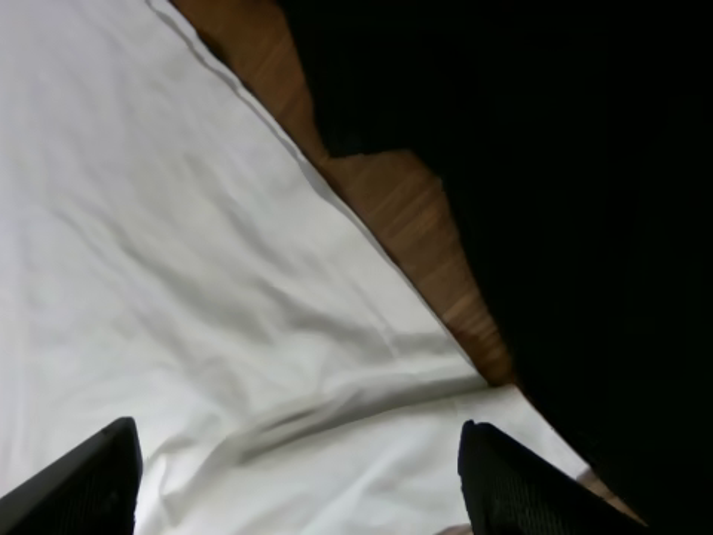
<question>which of the point at (361, 393) and the point at (52, 196) does the camera see from farther away
A) the point at (52, 196)
B) the point at (361, 393)</question>
<answer>A</answer>
<question>Checking: how far is the point at (431, 471) from my camera right now?
A) 24.0 centimeters
B) 14.6 centimeters</question>
<answer>A</answer>
<question>Give me the depth of the point at (129, 210).
A) 6.9 centimeters
B) 27.5 centimeters
C) 13.8 centimeters
D) 54.8 centimeters</question>
<answer>B</answer>
